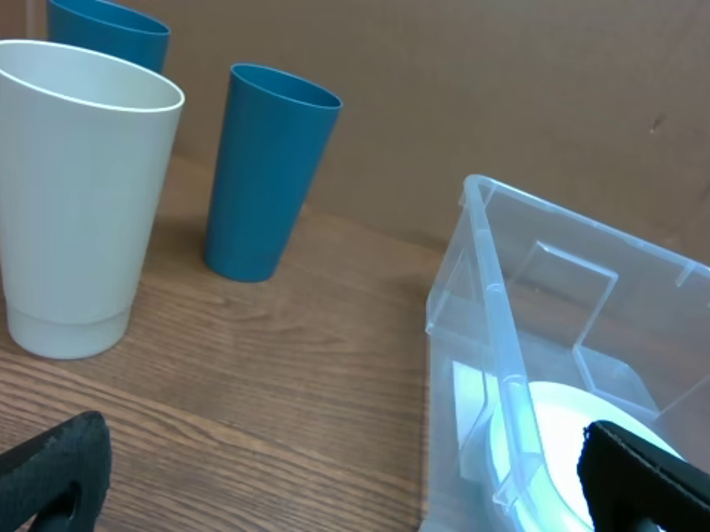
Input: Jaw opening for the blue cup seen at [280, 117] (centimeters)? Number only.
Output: 7.5
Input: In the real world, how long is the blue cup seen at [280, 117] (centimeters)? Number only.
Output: 18.0
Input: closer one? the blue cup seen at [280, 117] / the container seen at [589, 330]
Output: blue cup
